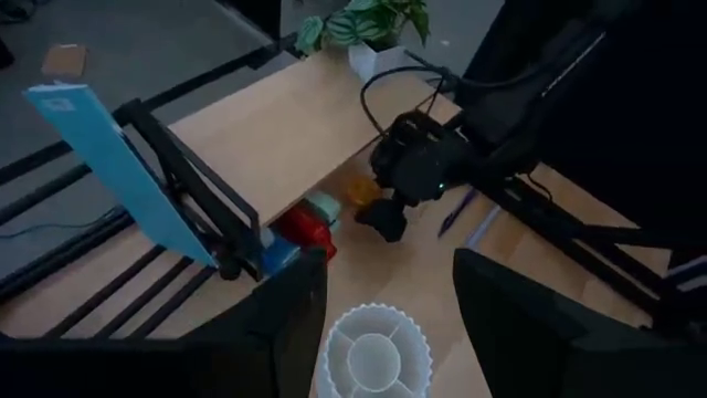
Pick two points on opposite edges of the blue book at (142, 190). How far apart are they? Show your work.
Physical span ≈ 22.4 cm
Endpoints: (51, 85), (206, 263)
Apparent span = √((206 - 51)² + (263 - 85)²) = 236 px
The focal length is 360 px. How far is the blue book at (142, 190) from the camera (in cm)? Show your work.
Depth = focal length × physical span / apparent span = 360 × 22.4 / 236 = 34.2 cm
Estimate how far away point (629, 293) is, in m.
0.619
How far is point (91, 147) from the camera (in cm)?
35.5
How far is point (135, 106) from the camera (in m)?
0.338
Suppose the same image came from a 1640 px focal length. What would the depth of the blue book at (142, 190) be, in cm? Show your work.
Depth = focal length × physical span / apparent span = 1640 × 22.4 / 236 = 155.7 cm
